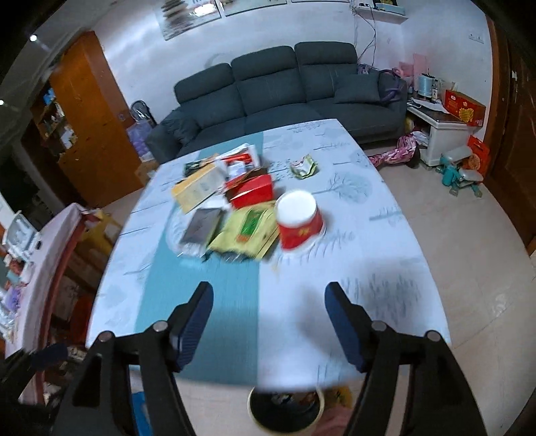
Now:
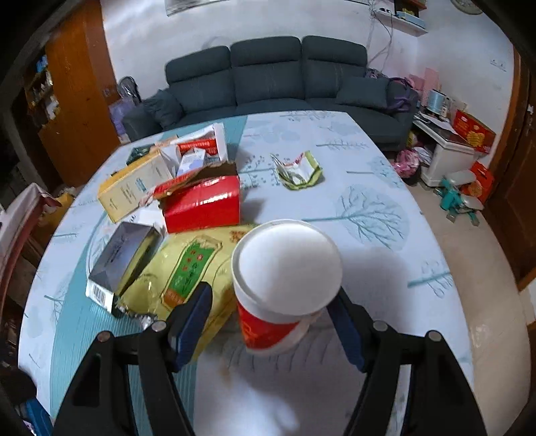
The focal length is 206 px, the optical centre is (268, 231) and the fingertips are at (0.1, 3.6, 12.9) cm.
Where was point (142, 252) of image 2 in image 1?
[217, 222]
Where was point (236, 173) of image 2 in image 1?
[266, 173]
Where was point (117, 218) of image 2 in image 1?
[189, 209]
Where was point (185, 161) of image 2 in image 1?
[233, 169]
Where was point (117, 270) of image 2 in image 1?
[204, 232]
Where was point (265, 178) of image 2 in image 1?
[283, 174]
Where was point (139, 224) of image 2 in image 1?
[211, 208]
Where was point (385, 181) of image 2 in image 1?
[359, 166]
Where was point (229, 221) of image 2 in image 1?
[268, 198]
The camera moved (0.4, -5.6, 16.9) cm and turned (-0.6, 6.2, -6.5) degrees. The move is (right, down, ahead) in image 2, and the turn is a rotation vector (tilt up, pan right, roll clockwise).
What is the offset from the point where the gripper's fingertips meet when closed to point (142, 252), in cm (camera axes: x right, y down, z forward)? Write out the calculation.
In image 1: (217, 222)
Lens distortion: too large to triangulate
Depth ≈ 18.5 cm
Right of the camera ≈ -13.2 cm
Down from the camera ≈ 2.2 cm
Offset = (right, down, depth) − fingertips = (-13.2, 2.2, 18.5) − (0.1, 3.6, 12.9) = (-13.3, -1.4, 5.6) cm
Would closing now pinch that exact spot? no
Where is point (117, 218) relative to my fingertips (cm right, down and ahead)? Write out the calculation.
In image 1: (189, 209)
Lens distortion: too large to triangulate
Depth ≈ 24.4 cm
Right of the camera ≈ -22.5 cm
Down from the camera ≈ -1.8 cm
Offset = (right, down, depth) − fingertips = (-22.5, -1.8, 24.4) − (0.1, 3.6, 12.9) = (-22.6, -5.4, 11.5) cm
Would closing now pinch that exact spot? no
